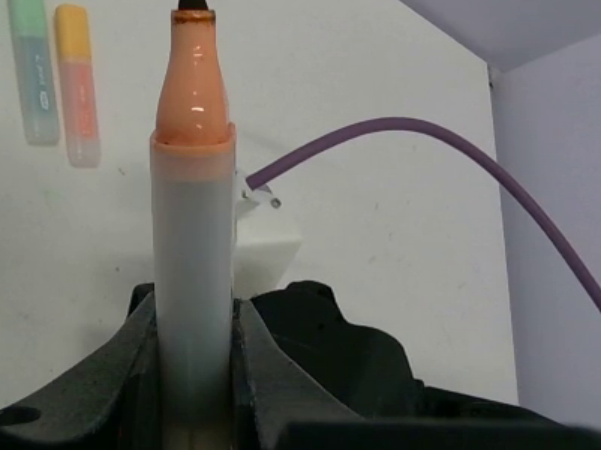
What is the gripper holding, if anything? The gripper is holding a marker with a pale body and an orange neck.
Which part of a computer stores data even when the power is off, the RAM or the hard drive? The hard drive
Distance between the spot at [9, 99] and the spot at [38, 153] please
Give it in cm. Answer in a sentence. From the spot at [9, 99] to the spot at [38, 153] it is 4.1 centimeters.
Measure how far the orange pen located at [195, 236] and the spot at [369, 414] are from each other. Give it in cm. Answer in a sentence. The direct distance between the orange pen located at [195, 236] and the spot at [369, 414] works out to 11.9 centimeters.
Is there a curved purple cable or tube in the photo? Yes, there is.
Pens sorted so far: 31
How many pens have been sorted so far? 31 pens
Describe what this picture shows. A black gripper holds up a marker over a white surface, with two highlighters lying at the upper left and a purple cable or tube curving across the right.
